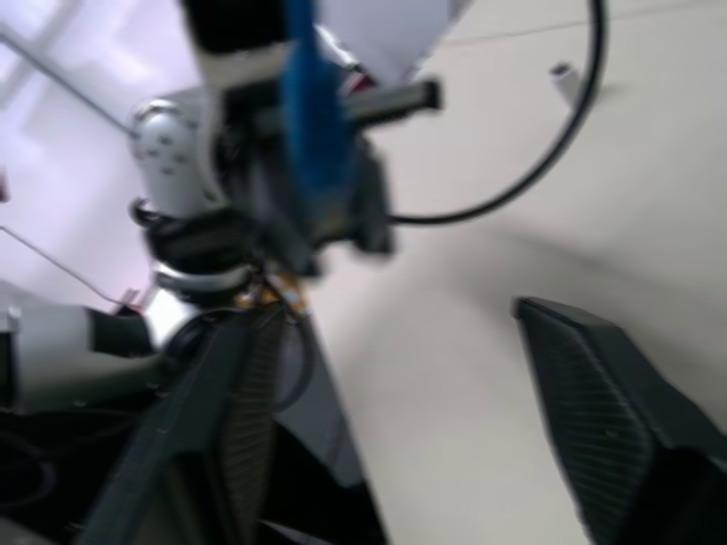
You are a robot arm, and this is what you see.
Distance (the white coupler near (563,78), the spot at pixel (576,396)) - 32.5cm
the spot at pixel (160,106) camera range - 22.9cm
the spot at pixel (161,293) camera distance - 30.7cm
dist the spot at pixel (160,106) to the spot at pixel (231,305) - 14.0cm
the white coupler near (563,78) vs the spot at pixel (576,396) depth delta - 25.4cm
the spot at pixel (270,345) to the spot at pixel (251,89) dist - 13.5cm
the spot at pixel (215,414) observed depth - 6.2cm
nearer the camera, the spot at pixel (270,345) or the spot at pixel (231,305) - The spot at pixel (270,345)
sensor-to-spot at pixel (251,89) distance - 18.3cm
